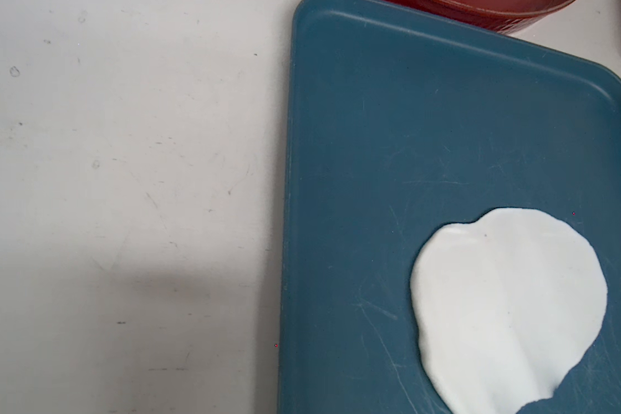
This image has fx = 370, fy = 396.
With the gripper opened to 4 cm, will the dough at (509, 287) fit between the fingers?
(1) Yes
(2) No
(2)

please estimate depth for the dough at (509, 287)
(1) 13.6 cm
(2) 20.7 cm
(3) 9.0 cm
(2)

